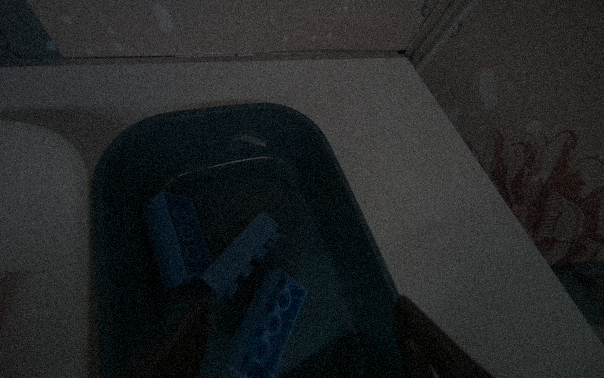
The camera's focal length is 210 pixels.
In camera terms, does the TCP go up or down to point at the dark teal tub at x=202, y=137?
Up.
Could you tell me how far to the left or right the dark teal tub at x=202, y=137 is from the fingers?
8.2 centimetres left.
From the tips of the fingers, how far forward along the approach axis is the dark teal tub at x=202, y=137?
~11.7 centimetres.
